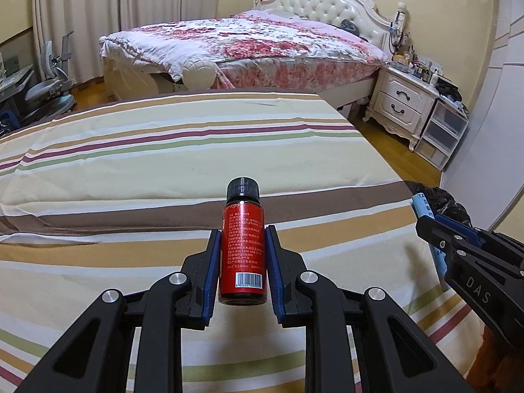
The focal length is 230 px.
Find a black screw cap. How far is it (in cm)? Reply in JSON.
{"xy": [243, 190], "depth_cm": 12.2}
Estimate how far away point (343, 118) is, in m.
0.335
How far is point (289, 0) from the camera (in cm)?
190.9
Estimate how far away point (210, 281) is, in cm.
7.7
